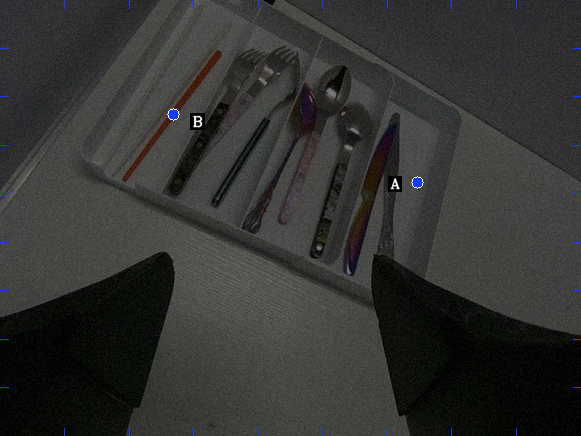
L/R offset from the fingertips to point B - 12 centimeters left
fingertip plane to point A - 25 centimeters
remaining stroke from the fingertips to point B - 25 centimeters
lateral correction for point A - right
